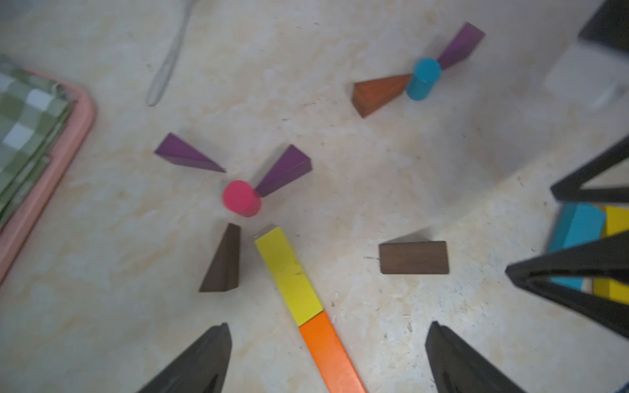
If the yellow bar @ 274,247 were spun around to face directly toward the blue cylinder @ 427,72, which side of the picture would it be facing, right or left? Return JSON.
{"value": "right"}
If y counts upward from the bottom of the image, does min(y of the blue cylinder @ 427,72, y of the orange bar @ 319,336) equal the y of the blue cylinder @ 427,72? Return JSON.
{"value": "no"}
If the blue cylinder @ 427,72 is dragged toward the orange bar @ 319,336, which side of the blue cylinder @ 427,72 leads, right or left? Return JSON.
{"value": "left"}
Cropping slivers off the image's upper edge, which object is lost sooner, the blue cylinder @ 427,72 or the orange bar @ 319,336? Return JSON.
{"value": "the blue cylinder"}
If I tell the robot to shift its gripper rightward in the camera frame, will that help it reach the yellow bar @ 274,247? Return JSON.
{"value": "no"}
